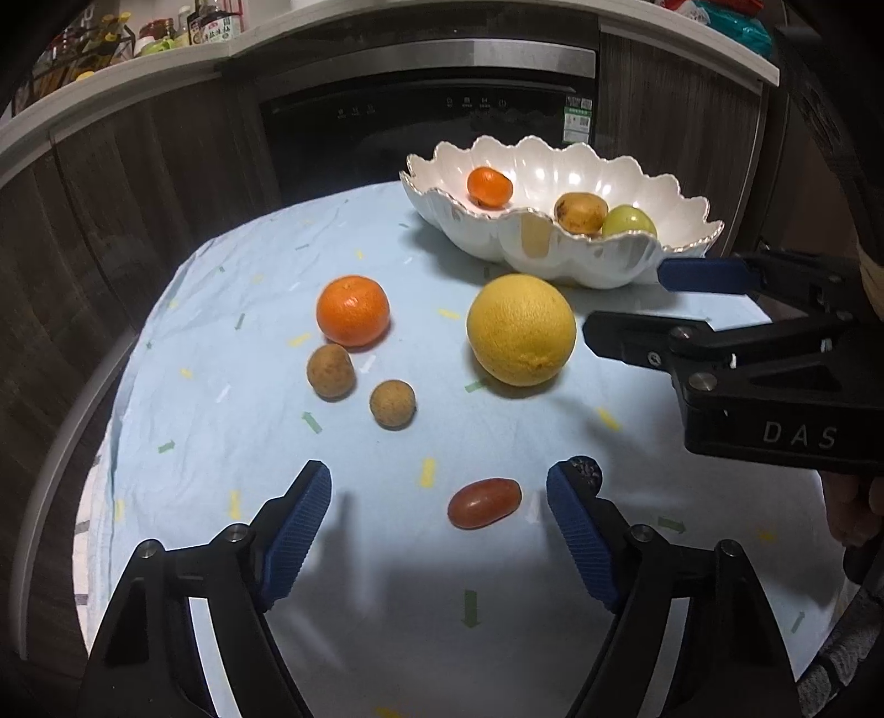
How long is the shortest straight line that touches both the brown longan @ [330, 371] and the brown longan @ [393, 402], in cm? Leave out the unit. 2
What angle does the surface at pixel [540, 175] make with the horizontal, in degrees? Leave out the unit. 43
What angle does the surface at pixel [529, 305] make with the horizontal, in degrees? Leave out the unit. 16
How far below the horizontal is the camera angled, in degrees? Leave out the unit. 47
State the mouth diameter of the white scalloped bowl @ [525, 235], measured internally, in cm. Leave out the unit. 27
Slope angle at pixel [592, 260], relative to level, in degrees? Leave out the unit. 66
